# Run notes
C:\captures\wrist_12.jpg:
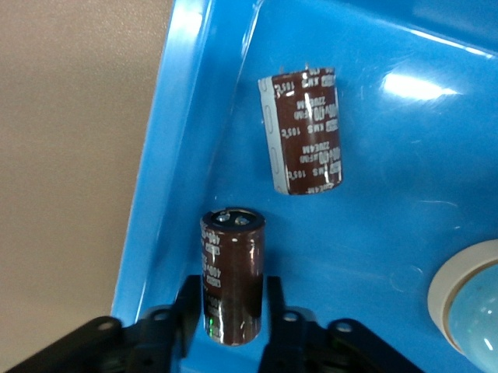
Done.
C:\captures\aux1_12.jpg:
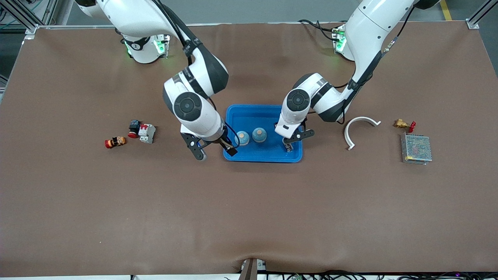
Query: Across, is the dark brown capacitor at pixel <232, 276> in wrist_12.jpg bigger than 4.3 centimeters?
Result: No.
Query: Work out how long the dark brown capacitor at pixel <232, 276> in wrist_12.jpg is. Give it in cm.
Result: 6.6 centimeters.
